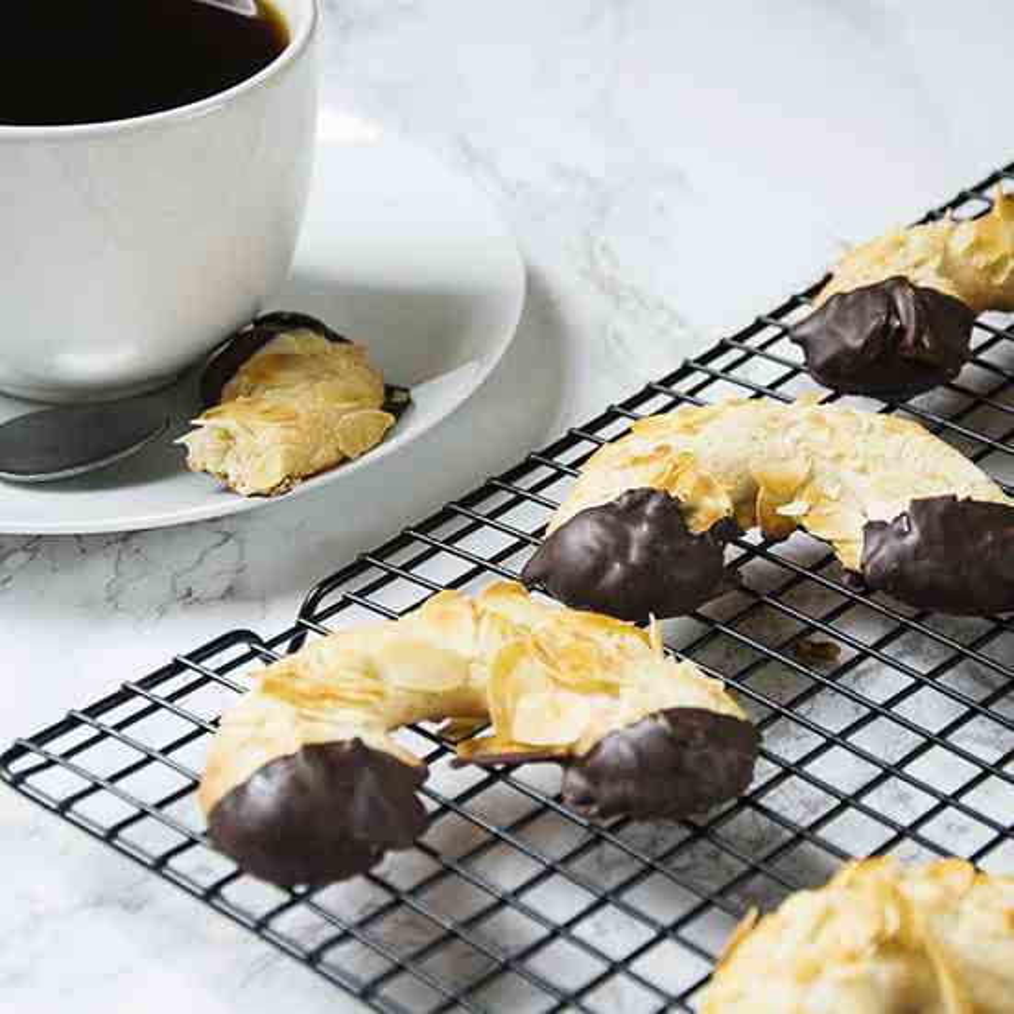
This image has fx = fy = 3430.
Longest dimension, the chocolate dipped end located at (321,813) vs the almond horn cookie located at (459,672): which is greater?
the almond horn cookie
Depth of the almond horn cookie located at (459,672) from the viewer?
approx. 21.0 inches
